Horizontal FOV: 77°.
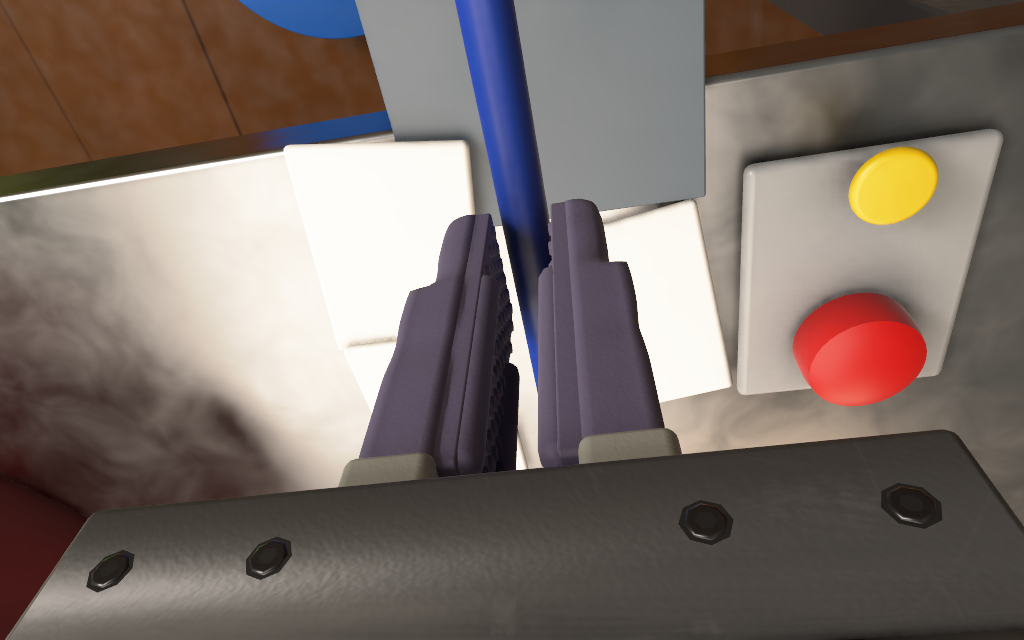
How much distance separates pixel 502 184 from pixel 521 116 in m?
0.015

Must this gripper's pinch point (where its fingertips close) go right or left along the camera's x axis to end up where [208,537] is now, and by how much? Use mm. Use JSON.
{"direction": "left", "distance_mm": 37}

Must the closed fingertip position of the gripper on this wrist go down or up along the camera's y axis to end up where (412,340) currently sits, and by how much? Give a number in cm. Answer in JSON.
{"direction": "down", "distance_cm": 1.8}

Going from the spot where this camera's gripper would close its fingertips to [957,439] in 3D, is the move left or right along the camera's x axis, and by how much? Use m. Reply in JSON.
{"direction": "right", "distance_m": 0.039}

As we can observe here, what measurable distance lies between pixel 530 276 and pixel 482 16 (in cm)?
5.7

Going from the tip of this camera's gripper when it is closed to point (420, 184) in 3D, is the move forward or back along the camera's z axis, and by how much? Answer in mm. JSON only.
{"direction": "forward", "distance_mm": 233}

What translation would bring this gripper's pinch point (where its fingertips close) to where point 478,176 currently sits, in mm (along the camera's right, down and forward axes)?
(-25, -73, 240)

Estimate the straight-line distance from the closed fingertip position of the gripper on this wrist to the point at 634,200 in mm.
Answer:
262

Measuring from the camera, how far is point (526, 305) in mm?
158

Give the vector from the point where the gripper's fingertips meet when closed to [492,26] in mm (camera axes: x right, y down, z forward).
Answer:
(-8, -41, -32)

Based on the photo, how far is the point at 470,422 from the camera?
0.092 metres

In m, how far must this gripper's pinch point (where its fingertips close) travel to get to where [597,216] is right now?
0.023

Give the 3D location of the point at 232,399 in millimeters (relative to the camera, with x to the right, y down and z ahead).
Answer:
(-224, 64, 517)

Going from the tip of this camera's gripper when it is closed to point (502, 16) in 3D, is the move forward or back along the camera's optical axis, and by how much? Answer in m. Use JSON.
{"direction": "back", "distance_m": 0.032}

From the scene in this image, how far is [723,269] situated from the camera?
43.0 centimetres

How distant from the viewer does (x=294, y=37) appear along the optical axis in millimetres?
1066

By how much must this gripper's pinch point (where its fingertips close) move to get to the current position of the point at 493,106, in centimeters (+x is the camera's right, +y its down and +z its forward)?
(-0.8, -2.9, -2.3)

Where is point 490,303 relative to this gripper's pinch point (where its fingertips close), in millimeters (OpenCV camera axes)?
(-8, 11, -36)

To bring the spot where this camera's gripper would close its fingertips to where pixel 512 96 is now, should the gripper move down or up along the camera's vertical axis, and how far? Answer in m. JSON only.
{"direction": "up", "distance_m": 0.030}
